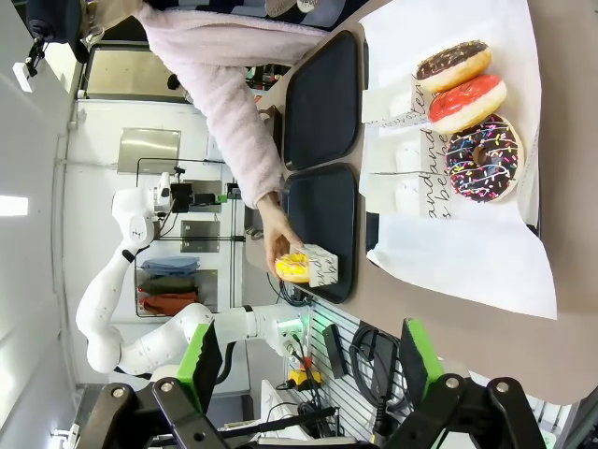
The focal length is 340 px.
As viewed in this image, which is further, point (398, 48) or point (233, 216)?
point (233, 216)

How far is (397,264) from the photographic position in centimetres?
45.2

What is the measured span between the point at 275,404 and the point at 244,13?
1251 millimetres

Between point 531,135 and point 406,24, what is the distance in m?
0.265

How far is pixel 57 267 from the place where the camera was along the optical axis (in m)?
3.460

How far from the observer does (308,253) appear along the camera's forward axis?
0.650m

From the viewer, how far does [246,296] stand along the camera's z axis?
436.5 centimetres

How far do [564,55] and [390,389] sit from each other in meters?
0.712

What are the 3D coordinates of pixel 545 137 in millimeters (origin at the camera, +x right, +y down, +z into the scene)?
(251, -95, 272)

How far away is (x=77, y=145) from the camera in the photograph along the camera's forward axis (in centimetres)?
365.4

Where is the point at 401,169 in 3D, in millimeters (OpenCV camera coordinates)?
(139, -84, 444)

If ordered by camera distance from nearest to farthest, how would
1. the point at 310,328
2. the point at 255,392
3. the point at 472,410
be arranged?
the point at 472,410 < the point at 310,328 < the point at 255,392

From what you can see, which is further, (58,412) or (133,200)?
(58,412)

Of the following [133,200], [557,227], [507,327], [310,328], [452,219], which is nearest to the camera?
[557,227]

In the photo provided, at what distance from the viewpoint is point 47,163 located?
3086 millimetres

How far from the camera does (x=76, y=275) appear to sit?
372.1 centimetres

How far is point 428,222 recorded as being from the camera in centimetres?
41.8

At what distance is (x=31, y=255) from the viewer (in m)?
2.814

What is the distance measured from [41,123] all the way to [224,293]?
3.147 meters

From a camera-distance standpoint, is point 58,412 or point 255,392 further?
point 255,392

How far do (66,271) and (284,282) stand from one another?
3942 mm

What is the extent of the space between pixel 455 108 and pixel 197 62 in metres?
0.606

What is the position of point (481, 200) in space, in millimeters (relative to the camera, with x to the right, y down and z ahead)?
(183, -31, 307)
